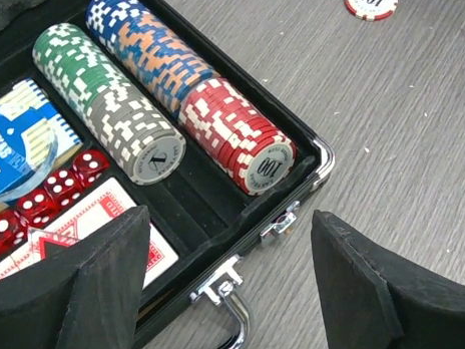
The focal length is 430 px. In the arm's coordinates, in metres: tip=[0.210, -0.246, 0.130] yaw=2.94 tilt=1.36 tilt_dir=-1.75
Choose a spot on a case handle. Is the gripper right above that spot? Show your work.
Case handle: pixel (216, 288)
Going straight down, the gripper lands at: (243, 278)
Offset right in the image: about -0.013 m
Offset up in the image: about -0.005 m
Image right, in the arm's axes = (cos(yaw), sin(yaw)) = (cos(2.94), sin(2.94)) = (-0.980, 0.200)
Image up, in the arm's axes = (-sin(yaw), cos(yaw)) = (-0.200, -0.980)
Move = offset right * image right + offset up * image up = -0.013 * (-0.980, 0.200) + (-0.005) * (-0.200, -0.980) = (0.014, 0.002) m
Target = tip + move = (0.210, -0.246) + (0.014, 0.002) = (0.224, -0.244) m
Length of the move = sqrt(0.014^2 + 0.002^2) = 0.014 m
Lined up (within 0.02 m)? 0.014 < 0.02, so yes
